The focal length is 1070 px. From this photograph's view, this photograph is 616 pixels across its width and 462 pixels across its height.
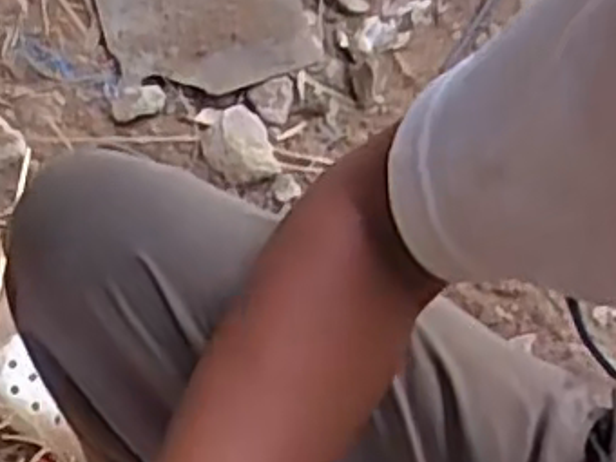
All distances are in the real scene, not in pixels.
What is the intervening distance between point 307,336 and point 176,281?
8.0cm

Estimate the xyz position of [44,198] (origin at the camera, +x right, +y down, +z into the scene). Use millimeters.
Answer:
(-128, -15, 509)

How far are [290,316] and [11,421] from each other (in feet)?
1.66

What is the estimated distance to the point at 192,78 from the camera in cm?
111.5

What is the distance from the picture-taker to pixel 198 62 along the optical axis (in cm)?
111.7

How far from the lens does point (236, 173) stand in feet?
3.34

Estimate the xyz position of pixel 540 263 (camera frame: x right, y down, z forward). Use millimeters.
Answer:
(90, 12, 438)

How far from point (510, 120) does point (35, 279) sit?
0.23 m

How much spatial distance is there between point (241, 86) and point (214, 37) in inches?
2.50

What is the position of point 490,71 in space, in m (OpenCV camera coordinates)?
(0.067, -0.060, 0.409)

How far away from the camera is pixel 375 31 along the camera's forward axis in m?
1.14

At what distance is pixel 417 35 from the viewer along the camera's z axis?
3.768ft

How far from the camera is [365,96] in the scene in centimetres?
109.5

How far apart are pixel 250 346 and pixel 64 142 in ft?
2.25

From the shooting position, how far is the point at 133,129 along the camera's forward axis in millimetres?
1085

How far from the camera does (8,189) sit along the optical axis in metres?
1.03

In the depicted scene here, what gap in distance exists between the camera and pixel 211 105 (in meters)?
1.10
